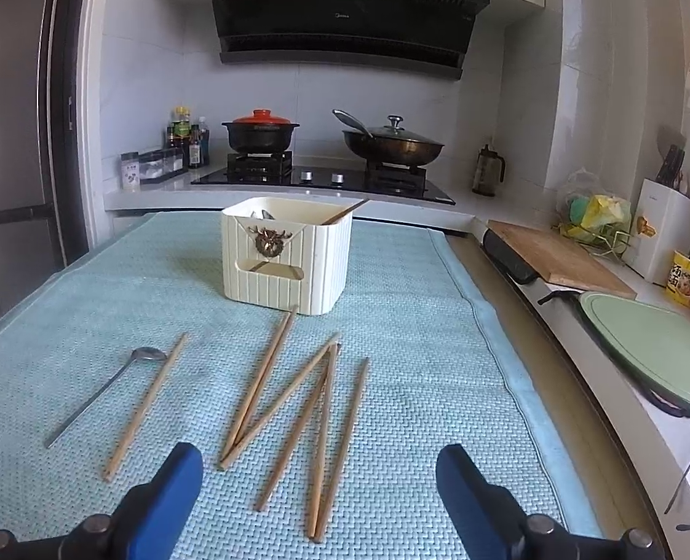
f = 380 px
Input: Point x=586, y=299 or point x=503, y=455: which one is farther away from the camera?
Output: Point x=586, y=299 is further away.
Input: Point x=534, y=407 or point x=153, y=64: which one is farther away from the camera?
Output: Point x=153, y=64 is further away.
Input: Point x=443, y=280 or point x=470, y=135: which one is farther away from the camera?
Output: Point x=470, y=135 is further away.
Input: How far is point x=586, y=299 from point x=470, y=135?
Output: Estimated: 1111 mm.
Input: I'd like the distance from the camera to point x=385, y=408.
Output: Around 357 mm.
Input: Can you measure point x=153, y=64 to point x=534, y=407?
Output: About 1464 mm.
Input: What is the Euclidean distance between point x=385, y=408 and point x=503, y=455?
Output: I'd say 128 mm.
